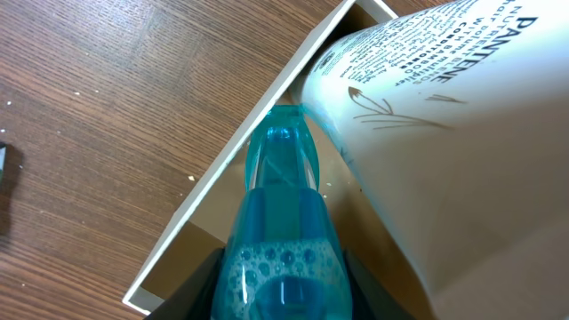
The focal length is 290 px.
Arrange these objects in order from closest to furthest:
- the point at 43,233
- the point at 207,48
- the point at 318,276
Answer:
the point at 318,276 < the point at 207,48 < the point at 43,233

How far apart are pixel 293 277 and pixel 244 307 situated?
13 millimetres

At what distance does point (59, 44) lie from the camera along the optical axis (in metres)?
0.204

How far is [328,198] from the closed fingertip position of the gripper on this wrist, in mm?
160

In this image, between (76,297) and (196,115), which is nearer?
(196,115)

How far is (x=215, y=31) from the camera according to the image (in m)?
0.212

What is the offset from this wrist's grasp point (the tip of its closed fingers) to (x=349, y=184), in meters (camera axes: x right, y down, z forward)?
(0.057, -0.013, 0.154)

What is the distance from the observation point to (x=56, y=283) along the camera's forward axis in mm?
249

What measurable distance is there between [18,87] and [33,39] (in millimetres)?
37

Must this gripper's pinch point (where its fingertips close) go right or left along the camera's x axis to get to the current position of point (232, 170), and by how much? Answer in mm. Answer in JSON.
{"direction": "left", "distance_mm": 42}

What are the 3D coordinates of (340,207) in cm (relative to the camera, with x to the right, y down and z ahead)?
(4.8, 4.1, 25.4)

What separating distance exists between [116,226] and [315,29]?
223 millimetres

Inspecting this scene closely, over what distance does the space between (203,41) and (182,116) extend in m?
0.059

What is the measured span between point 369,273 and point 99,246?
0.252 m

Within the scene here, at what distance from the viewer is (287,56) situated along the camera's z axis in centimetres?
22.1

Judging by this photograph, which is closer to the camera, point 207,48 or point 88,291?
point 207,48

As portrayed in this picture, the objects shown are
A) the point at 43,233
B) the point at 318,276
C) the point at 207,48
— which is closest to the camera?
the point at 318,276

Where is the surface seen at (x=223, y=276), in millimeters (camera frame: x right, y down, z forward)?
(-15, 29, 72)

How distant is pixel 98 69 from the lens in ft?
0.691

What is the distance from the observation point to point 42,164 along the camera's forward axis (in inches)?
8.78

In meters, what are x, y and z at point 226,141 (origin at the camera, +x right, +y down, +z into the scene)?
(-0.047, -0.015, 0.232)

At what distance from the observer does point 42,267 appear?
0.244m

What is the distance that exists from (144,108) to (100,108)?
3.3 centimetres

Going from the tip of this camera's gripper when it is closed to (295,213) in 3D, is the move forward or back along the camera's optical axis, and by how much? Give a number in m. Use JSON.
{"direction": "back", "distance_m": 0.017}

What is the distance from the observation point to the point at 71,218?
0.236m

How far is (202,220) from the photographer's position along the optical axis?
24.6cm

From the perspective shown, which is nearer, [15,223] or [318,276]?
[318,276]
